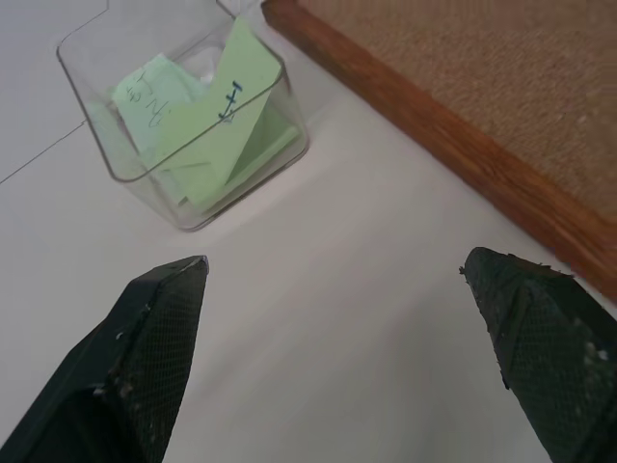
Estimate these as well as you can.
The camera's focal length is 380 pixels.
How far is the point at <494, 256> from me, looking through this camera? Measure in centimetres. about 9.3 cm
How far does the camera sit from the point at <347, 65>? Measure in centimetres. about 22.8 cm
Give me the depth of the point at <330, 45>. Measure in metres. about 0.237 m
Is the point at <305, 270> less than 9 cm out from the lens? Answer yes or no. no
